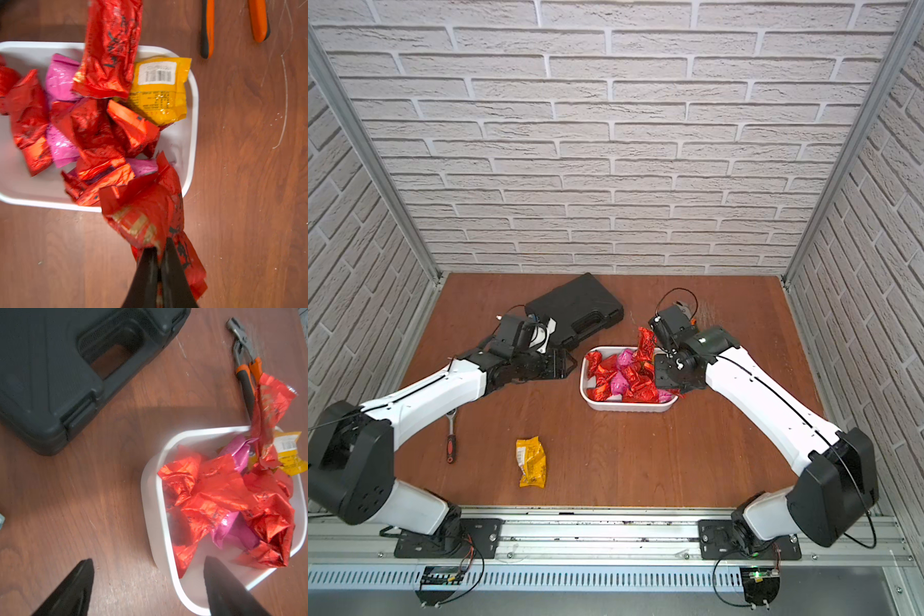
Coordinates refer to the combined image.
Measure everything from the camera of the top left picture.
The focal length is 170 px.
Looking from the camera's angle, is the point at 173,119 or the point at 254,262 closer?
the point at 173,119

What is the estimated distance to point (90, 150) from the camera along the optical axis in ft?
0.53

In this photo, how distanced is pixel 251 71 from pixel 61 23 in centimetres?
26.5

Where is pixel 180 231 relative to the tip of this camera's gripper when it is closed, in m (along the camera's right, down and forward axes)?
(0.010, -0.008, 0.003)

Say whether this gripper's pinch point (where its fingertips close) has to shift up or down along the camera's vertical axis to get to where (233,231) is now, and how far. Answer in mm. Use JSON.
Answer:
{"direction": "down", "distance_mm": 56}

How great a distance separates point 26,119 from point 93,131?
0.221ft

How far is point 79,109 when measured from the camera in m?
0.16

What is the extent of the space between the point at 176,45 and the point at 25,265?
380mm

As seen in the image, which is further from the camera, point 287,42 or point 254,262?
point 254,262

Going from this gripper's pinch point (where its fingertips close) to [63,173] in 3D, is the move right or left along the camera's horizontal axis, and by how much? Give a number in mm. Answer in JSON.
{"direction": "left", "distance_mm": 97}

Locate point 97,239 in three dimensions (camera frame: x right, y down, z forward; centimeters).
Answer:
(-8.5, 12.0, 26.6)

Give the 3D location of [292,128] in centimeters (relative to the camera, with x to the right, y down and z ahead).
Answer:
(19.0, -3.2, 22.8)

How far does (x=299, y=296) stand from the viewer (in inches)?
9.93

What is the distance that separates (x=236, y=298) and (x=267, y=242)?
9.5 cm

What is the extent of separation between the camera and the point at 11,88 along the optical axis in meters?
0.19

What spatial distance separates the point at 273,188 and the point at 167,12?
0.27 m

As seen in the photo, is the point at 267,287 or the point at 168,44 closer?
the point at 168,44

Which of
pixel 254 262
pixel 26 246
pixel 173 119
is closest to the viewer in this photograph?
pixel 173 119

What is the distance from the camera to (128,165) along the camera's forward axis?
0.569ft

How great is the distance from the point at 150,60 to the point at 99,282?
0.30 m

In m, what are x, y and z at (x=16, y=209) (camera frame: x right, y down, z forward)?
(-0.207, 0.078, 0.269)

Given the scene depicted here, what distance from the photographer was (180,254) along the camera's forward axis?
0.09 m

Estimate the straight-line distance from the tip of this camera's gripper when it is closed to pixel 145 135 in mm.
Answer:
99

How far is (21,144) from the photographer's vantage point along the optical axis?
0.21 metres

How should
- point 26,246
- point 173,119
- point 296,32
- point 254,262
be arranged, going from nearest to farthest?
point 173,119, point 296,32, point 254,262, point 26,246

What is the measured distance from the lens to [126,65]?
0.17 metres

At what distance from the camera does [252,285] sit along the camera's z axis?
256 millimetres
